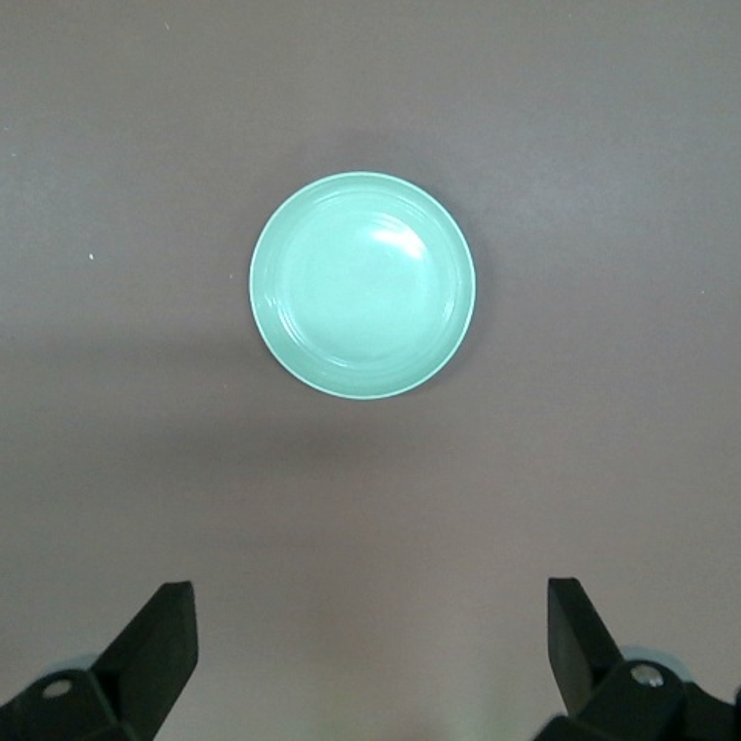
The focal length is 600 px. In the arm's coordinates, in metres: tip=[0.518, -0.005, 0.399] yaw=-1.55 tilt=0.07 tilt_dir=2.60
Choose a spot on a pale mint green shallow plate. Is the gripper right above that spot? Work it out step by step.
Pale mint green shallow plate: at (362, 270)
Where the gripper would land: (411, 363)
Offset right in the picture ~ -0.044 m
Offset up in the picture ~ 0.084 m
Picture right, in the arm's axes = (cos(yaw), sin(yaw)) = (cos(-1.55), sin(-1.55)) = (0.021, -1.000)
Picture up, in the arm's axes = (-sin(yaw), cos(yaw)) = (1.000, 0.021)
Move = offset right * picture right + offset up * picture up = -0.044 * (0.021, -1.000) + 0.084 * (1.000, 0.021) = (0.083, 0.046) m
Goal = tip + move = (0.518, -0.005) + (0.083, 0.046) = (0.601, 0.041) m
Distance to move = sqrt(0.083**2 + 0.046**2) = 0.095 m
Lined up (within 0.02 m)? 0.095 >= 0.02, so no
